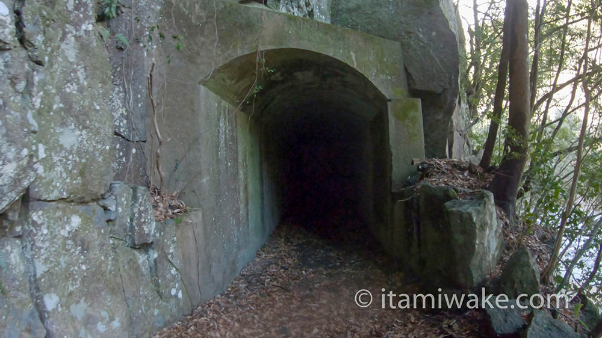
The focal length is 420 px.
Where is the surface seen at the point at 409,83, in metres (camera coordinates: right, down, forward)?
(1.75, -1.37, 6.84)

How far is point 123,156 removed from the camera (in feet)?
15.0

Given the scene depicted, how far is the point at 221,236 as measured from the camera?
5.59 metres

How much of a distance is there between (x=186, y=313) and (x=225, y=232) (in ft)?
4.23

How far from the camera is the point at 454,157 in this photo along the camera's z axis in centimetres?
877

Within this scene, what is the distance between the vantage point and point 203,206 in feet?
17.0

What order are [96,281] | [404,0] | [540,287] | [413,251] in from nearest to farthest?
1. [96,281]
2. [540,287]
3. [413,251]
4. [404,0]

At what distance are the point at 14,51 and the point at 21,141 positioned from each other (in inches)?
26.4

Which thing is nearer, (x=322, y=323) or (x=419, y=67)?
(x=322, y=323)

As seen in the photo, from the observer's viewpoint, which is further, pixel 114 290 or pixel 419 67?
pixel 419 67

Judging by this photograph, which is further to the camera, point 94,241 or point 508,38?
point 508,38

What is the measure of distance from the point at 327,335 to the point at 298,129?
24.1ft

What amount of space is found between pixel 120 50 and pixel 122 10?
0.46m

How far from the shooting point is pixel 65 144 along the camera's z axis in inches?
138

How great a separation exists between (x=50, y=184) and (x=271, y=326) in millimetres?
2898

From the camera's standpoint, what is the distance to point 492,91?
10.4m

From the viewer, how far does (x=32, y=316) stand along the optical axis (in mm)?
3014

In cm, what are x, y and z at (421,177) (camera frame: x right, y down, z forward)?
(179, 12, 629)

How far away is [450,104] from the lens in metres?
7.10

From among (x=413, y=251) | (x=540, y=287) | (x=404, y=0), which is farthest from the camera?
(x=404, y=0)

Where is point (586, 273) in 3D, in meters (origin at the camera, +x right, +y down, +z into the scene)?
(3.78, 1.38, 5.61)

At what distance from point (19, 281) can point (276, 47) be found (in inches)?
164

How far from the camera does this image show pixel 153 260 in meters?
4.31
